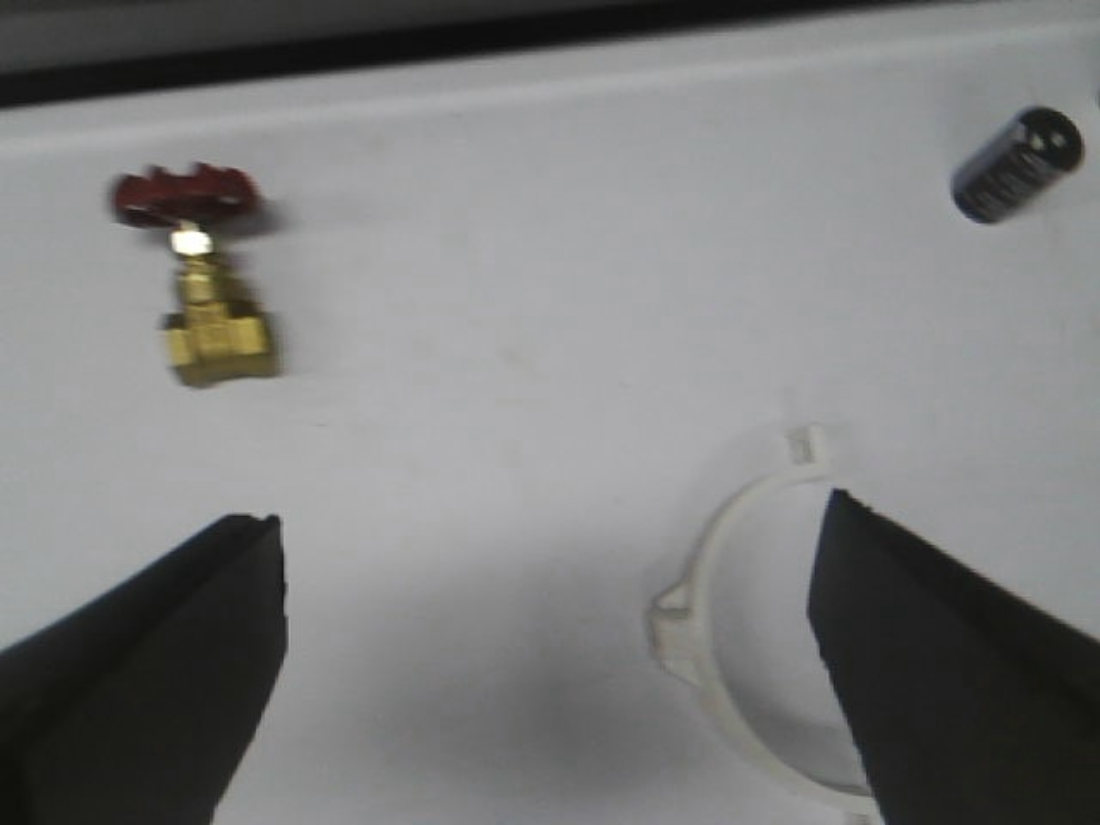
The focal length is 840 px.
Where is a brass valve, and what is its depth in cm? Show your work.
Position in the image: (219, 336)
Edge pixels: (183, 176), (208, 384)
Size in pixels = √((208 − 183)² + (384 − 176)²) = 209 px
Actual size ≈ 7.5 cm
Depth = focal length × actual size / size in pixels = 840 × 7.5 / 209 = 30.1 cm
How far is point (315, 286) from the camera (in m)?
0.336
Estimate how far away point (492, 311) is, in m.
0.342
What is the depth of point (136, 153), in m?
0.342
